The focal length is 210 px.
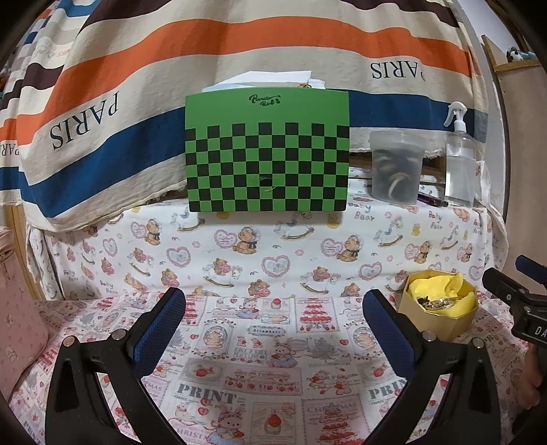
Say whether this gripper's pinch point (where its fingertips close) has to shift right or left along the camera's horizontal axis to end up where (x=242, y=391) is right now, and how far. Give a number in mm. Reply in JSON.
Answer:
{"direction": "left", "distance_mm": 26}

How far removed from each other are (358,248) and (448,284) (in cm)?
17.6

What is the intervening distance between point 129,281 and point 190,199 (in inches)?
7.88

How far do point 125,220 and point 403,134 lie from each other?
0.41 m

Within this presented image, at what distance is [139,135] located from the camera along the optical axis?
21.1 cm

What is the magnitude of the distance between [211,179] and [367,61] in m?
0.34

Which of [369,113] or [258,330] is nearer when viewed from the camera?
[258,330]

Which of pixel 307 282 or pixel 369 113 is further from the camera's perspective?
pixel 369 113

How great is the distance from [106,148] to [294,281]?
1.028ft

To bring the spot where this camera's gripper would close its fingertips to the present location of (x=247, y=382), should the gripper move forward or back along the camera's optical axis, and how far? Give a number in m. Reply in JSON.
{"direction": "forward", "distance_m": 0.026}

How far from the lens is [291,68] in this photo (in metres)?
0.26

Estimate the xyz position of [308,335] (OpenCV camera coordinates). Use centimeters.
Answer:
(4.3, 12.5, 22.0)

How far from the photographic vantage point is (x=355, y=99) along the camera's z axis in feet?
0.93

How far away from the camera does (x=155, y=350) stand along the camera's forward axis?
0.06 metres

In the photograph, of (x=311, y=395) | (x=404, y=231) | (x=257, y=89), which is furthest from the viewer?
(x=404, y=231)

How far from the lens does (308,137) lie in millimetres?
193

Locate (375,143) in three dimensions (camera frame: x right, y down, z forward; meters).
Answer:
(0.152, -0.125, 0.264)

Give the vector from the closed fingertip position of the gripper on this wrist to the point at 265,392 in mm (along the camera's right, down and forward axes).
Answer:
(-5, 112, 15)

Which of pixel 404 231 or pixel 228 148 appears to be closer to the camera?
pixel 228 148

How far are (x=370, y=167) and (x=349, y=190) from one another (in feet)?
0.23

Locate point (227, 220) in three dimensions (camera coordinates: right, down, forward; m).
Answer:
(-0.053, -0.009, 0.246)

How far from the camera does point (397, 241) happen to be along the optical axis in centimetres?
25.5

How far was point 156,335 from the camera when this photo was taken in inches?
2.55

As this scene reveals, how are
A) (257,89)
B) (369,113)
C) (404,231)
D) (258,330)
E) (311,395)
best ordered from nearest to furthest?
(311,395), (257,89), (258,330), (404,231), (369,113)

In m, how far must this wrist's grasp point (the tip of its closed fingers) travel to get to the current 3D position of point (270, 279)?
0.14

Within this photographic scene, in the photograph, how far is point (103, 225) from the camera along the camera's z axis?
0.820 ft

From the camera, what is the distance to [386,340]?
7.2cm
